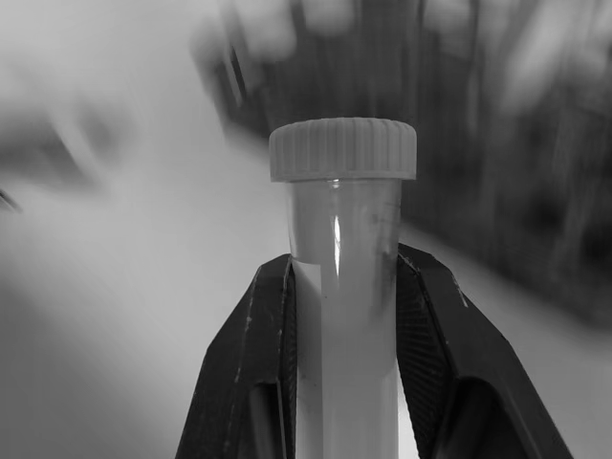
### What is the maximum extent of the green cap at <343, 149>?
3 cm

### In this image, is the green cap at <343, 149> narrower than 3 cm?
Yes

